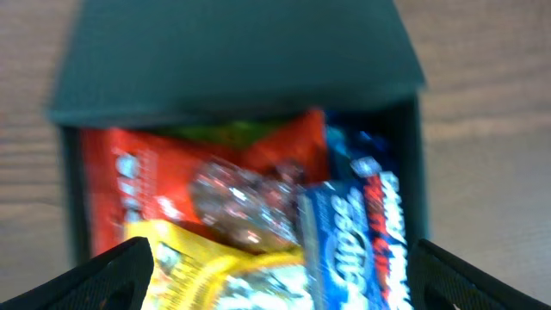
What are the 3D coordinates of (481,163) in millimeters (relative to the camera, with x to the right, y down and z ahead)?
(170, 7, 231)

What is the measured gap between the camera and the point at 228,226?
17.0 centimetres

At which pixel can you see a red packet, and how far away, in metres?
(123, 192), 0.168 metres

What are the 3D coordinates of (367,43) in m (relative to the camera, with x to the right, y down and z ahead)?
(0.052, -0.065, 0.163)

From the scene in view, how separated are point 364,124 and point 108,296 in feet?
0.533

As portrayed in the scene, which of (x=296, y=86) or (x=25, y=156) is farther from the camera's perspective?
(x=25, y=156)

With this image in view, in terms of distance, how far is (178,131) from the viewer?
19.3 centimetres

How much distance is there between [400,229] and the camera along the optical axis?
0.161 metres

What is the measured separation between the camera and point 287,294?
17.0 centimetres

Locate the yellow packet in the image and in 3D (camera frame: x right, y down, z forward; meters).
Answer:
(219, 275), at (-0.034, 0.071, 0.163)

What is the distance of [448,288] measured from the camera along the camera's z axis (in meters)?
0.074

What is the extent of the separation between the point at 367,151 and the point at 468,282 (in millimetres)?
115

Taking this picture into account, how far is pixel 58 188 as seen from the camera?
0.720 ft

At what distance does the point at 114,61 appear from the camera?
0.165 metres

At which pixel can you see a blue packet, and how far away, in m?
(355, 232), 0.158 m

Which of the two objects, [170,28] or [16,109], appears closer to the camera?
[170,28]

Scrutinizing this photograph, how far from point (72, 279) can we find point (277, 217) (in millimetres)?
117

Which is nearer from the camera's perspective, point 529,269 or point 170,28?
point 170,28

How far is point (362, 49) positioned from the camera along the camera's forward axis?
0.527 feet

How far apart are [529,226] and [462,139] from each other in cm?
9.4
